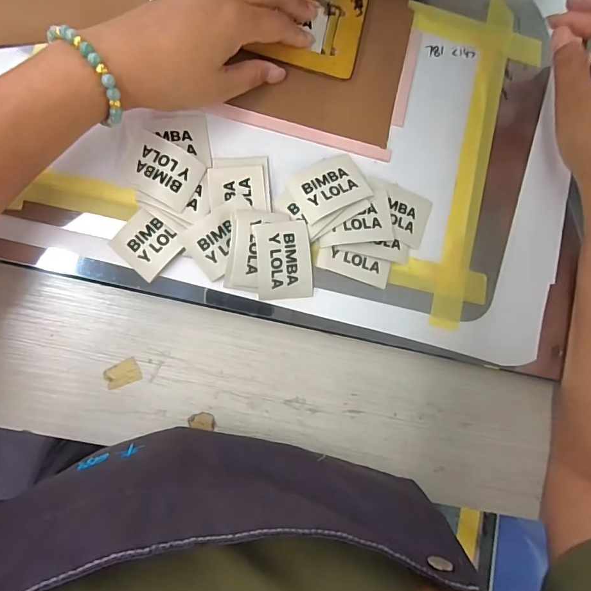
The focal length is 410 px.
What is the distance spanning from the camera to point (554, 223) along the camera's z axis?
352 mm

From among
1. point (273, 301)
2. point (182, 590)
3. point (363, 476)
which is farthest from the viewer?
point (273, 301)

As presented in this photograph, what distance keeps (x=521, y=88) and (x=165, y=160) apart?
0.990 feet

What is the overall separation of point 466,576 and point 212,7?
34.4cm

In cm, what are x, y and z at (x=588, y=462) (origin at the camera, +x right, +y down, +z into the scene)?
(20.6, 11.7, 31.6)

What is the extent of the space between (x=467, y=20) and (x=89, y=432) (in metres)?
0.45

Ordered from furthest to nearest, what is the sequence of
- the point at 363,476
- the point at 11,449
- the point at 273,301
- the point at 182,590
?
the point at 11,449, the point at 273,301, the point at 363,476, the point at 182,590

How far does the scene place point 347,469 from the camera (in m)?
0.28

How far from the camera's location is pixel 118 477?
0.23 m

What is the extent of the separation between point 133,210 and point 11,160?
8.4cm

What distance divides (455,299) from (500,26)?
23.9 cm

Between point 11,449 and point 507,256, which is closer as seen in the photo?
point 507,256

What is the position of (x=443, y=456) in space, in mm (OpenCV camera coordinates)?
(117, 127, 349)

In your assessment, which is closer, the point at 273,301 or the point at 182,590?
the point at 182,590

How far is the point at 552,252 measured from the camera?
0.35 m

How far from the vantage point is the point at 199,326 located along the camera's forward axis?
0.32 metres

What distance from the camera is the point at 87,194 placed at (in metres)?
0.28

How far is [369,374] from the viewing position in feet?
1.10

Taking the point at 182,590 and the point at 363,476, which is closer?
the point at 182,590

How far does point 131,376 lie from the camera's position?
1.000 ft

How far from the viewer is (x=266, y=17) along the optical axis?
25.8 cm

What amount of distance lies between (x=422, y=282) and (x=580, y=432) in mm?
152

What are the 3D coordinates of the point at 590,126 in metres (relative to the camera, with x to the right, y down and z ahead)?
(0.204, -0.118, 0.290)
